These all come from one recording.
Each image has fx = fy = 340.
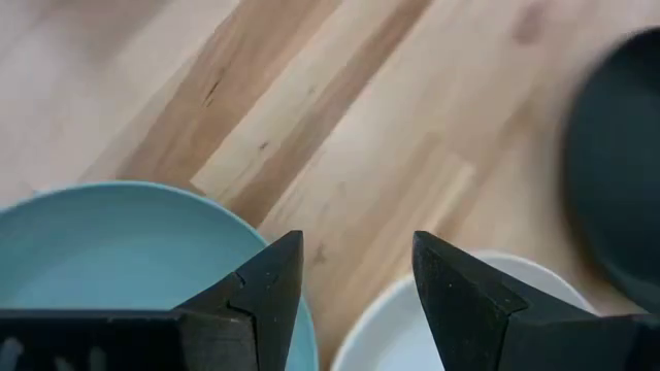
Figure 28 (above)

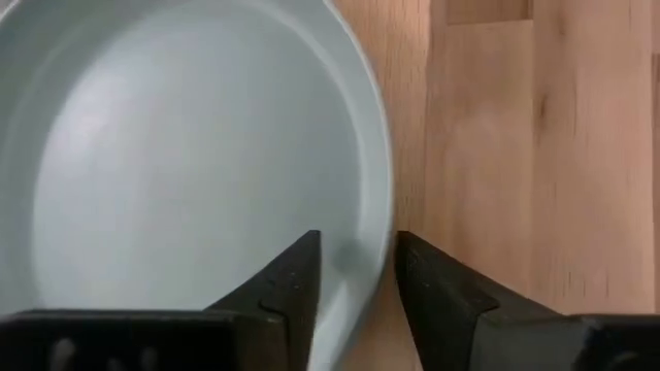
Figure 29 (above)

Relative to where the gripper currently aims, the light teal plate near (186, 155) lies seven centimetres left and two centimetres up.
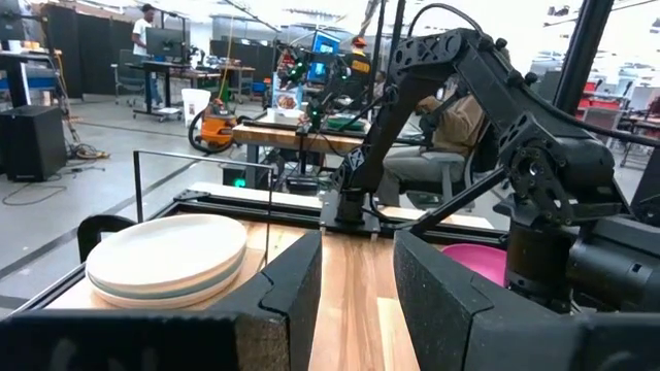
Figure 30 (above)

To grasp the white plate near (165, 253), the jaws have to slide left.
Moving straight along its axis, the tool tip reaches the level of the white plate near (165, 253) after twenty-seven centimetres.
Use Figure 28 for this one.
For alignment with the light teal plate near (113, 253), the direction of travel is left.
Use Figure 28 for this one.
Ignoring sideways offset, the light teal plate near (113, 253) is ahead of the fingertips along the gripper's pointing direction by six centimetres.
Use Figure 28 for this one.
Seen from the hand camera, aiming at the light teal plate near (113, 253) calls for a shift down.
